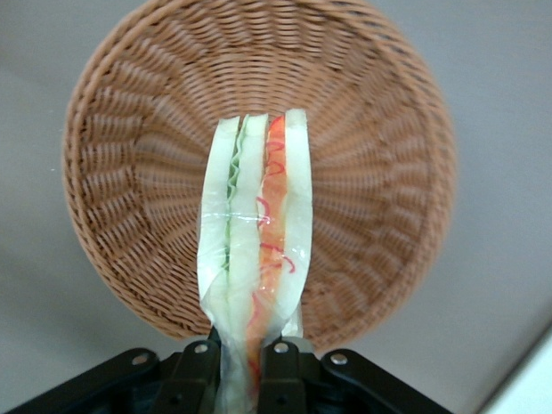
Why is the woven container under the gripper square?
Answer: It isn't square; the woven container is round.
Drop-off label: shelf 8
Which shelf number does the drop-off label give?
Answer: The label gives shelf 8.
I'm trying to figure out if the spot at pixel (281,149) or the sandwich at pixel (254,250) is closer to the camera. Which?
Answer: the sandwich at pixel (254,250)
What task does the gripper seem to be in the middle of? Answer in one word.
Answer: Placing
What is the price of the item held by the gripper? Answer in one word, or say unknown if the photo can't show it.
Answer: Unknown
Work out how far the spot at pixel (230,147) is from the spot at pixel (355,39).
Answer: 5.0 inches
